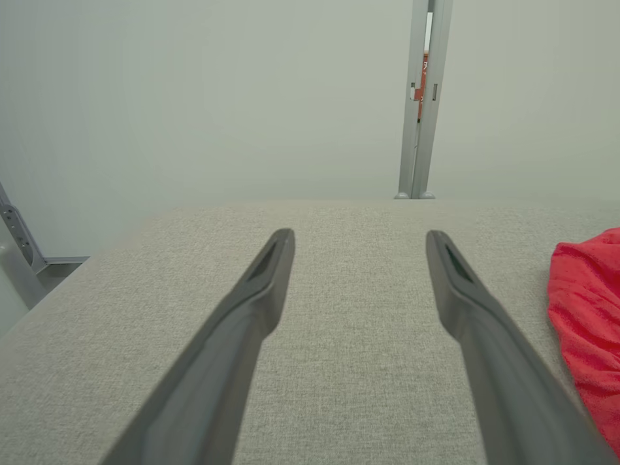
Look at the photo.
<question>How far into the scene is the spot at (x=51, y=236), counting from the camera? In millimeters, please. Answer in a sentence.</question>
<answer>In this image, the depth of the spot at (x=51, y=236) is roughly 909 millimeters.</answer>
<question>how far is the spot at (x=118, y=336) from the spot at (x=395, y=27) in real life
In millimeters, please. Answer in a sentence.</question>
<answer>Taking depth into account, the spot at (x=395, y=27) and the spot at (x=118, y=336) are 683 millimeters apart.</answer>
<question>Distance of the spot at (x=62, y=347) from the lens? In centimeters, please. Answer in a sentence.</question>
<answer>The z-distance from the camera to the spot at (x=62, y=347) is 27.8 centimeters.</answer>
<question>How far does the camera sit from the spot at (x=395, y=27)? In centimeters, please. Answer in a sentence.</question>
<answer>The camera sees the spot at (x=395, y=27) at a depth of 60.9 centimeters.</answer>
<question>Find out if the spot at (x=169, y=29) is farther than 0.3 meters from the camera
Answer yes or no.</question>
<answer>Yes</answer>
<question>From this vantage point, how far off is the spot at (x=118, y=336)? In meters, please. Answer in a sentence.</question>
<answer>In this image, the depth of the spot at (x=118, y=336) is roughly 0.279 meters.</answer>
